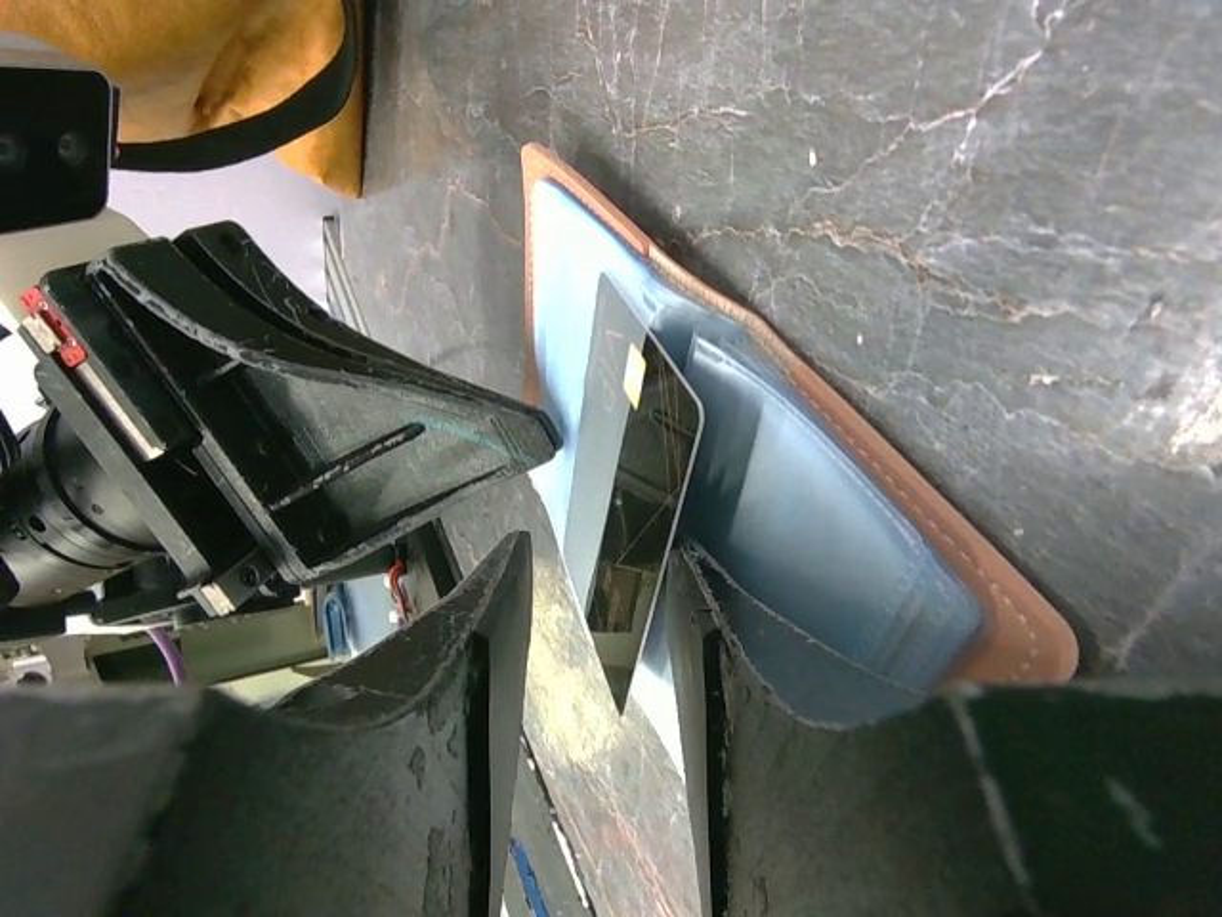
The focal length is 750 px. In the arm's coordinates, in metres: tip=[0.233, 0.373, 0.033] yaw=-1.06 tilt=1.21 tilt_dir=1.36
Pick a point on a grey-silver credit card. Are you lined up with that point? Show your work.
Grey-silver credit card: pixel (642, 415)
Going straight down, the gripper lands at: (651, 539)
Gap right in the picture ≈ 0.000 m
Gap up in the picture ≈ 0.026 m
Picture right, in the arm's axes = (cos(yaw), sin(yaw)) = (cos(-1.06), sin(-1.06)) = (0.489, -0.872)
Picture up, in the arm's axes = (-sin(yaw), cos(yaw)) = (0.872, 0.489)
Move = gap right × picture right + gap up × picture up = 0.000 × (0.489, -0.872) + 0.026 × (0.872, 0.489) = (0.023, 0.013) m
New position = tip + move = (0.233, 0.373) + (0.023, 0.013) = (0.256, 0.386) m
Distance to move = √(0.023² + 0.013²) = 0.026 m
Lined up (within 0.02 m)? 0.026 ≥ 0.02, so no
